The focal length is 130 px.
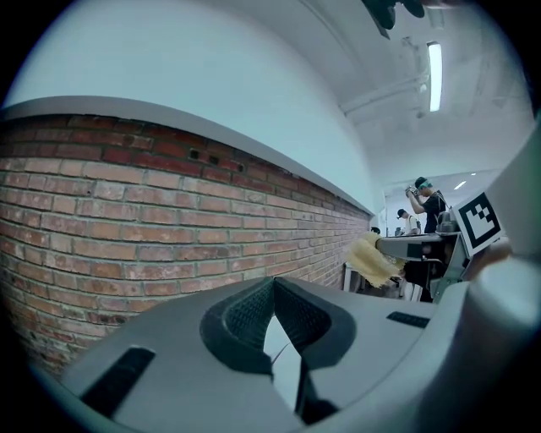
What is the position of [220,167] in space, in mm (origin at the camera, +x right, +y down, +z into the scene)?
(-202, -188, 461)

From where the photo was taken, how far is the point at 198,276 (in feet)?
1.249

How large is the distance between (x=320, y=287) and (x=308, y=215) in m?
0.775

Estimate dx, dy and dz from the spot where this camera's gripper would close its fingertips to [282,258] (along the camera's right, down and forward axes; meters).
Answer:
(0.048, 0.173, 0.538)

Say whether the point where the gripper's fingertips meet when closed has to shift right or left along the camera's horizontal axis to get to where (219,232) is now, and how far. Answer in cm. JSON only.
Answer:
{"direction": "left", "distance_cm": 20.2}

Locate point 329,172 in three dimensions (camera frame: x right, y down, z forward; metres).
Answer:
(0.377, -0.279, 0.781)

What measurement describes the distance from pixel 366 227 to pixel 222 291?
2.799 meters

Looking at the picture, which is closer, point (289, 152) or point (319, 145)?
point (289, 152)

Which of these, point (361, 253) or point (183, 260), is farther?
point (183, 260)

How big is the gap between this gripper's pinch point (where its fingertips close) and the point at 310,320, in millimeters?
50

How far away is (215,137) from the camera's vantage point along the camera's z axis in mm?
387

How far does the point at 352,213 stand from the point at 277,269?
1.380 metres

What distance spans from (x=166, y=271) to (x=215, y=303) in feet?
1.352

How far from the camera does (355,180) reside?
125.4cm

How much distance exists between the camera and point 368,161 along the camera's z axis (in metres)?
2.447

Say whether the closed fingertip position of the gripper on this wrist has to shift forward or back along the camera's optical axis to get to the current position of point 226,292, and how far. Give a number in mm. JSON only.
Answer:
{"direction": "back", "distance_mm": 31}

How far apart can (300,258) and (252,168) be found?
57.3cm

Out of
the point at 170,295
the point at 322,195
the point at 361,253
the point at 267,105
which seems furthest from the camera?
the point at 322,195

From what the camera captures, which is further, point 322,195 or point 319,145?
point 322,195

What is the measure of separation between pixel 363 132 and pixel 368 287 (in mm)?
3154

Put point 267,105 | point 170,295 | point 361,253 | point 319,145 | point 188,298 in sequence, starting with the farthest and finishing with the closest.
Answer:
1. point 319,145
2. point 267,105
3. point 170,295
4. point 361,253
5. point 188,298

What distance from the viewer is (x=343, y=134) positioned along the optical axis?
1191 mm

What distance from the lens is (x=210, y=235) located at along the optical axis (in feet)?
1.393

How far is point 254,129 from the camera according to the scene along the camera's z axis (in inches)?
15.99

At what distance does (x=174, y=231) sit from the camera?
0.348m

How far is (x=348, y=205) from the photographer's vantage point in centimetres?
142.4

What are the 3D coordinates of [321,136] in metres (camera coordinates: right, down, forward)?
(0.344, -0.547, 0.775)
